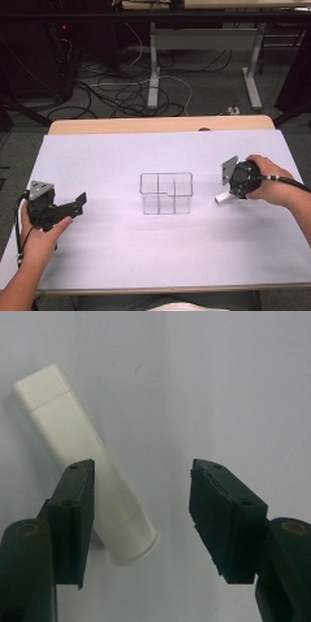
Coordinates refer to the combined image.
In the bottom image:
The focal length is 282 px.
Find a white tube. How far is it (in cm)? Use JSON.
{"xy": [79, 458], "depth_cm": 10.1}
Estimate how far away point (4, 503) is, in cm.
12.5
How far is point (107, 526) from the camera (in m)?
0.103
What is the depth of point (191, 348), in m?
0.151
